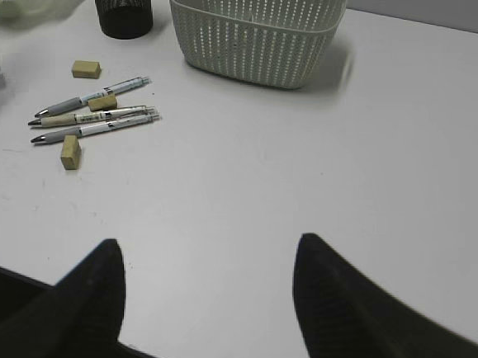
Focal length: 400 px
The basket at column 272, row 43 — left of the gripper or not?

no

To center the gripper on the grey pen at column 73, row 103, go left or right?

Easy: left.

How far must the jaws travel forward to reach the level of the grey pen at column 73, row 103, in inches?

Around 15 in to go.

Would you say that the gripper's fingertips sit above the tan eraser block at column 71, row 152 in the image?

No.

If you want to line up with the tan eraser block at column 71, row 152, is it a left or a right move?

Left, judging by the image.

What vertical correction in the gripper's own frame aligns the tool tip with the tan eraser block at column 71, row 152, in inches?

The gripper should go 3 in down.

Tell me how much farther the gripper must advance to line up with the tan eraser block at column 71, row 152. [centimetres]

30 cm along the approach axis.

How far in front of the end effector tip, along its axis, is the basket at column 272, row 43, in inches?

Roughly 15 in.

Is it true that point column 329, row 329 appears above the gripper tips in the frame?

No.

